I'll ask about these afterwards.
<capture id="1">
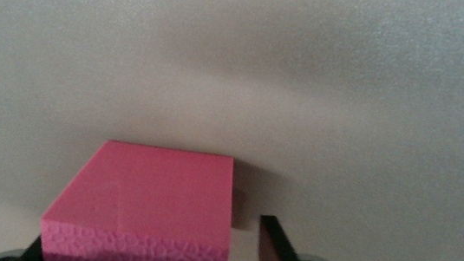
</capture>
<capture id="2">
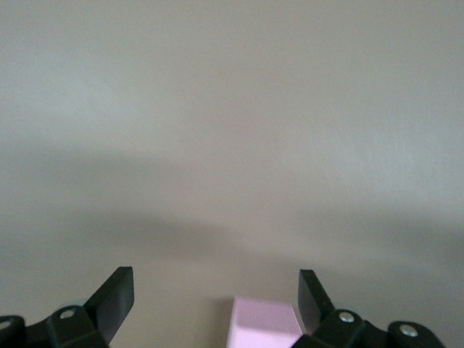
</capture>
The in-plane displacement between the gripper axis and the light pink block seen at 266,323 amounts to 3.9 centimeters right and 7.9 centimeters down.
